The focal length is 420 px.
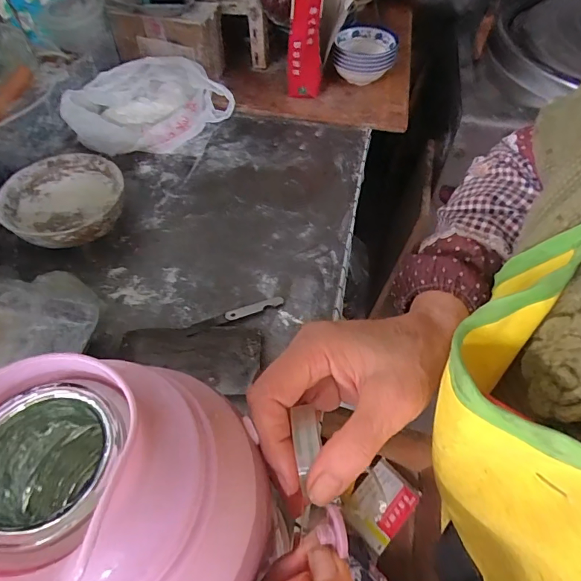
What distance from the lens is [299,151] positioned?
861mm

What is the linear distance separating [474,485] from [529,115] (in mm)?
1031

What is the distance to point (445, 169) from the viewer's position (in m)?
1.115

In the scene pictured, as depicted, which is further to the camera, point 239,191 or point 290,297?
point 239,191

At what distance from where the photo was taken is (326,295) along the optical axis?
637 mm

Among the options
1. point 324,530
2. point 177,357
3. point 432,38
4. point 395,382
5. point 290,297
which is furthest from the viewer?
point 432,38

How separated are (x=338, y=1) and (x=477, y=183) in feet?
2.234

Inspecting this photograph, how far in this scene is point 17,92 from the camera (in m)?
0.719

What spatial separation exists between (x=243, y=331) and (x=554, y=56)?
4.114 feet

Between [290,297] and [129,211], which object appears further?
[129,211]

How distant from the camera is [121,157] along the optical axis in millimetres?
801

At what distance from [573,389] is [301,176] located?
2.259ft

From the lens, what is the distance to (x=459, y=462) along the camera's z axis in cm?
21.0

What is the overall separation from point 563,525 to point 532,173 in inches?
10.40

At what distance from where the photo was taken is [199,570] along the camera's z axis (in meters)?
0.158

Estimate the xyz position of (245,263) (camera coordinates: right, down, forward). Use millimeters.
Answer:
(-73, -44, 678)

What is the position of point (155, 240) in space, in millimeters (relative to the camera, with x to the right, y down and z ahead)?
(-227, -83, 700)

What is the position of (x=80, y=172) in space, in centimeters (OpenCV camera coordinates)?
(-37.2, -20.9, 73.7)

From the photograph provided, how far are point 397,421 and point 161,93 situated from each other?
910mm

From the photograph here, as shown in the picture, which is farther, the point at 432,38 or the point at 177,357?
the point at 432,38

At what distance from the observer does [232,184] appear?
0.788 meters

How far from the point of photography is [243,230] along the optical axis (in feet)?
2.375

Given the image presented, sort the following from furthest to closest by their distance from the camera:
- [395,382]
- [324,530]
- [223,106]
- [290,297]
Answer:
[223,106] → [290,297] → [395,382] → [324,530]
